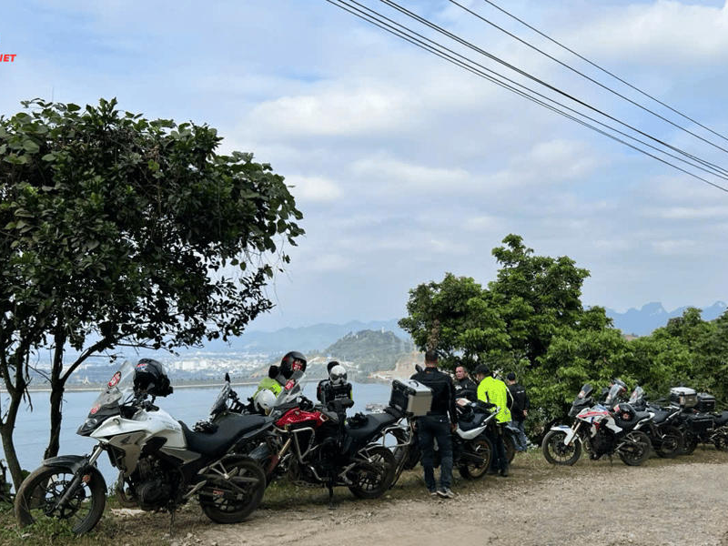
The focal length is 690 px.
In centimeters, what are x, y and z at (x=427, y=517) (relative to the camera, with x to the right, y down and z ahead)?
(66, 256, 719)

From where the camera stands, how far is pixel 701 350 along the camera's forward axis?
1855cm

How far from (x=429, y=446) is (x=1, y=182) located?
19.8ft

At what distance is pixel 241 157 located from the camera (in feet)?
28.7

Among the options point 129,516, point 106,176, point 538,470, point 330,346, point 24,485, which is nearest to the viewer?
point 24,485

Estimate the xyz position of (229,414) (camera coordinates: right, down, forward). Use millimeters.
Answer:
(-1388, 1463, 7044)

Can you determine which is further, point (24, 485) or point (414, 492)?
point (414, 492)

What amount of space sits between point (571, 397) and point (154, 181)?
18221 mm

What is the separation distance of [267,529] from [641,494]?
518 cm

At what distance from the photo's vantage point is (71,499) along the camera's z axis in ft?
18.5

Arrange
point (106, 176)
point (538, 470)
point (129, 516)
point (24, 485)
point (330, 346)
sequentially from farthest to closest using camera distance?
point (330, 346) → point (538, 470) → point (106, 176) → point (129, 516) → point (24, 485)

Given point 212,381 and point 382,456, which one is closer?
point 382,456

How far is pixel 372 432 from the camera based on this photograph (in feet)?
26.5

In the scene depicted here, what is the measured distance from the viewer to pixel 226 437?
259 inches

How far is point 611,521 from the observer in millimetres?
7287

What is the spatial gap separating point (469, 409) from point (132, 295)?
492cm

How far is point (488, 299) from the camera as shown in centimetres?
2782

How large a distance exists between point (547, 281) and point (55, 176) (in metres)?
23.8

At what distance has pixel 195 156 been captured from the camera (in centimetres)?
816

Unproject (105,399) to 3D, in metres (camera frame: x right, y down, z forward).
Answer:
(-2.26, 1.11, 5.93)

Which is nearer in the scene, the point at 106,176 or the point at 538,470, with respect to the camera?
the point at 106,176

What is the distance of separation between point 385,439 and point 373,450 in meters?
0.59

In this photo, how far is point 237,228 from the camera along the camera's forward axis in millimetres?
8403
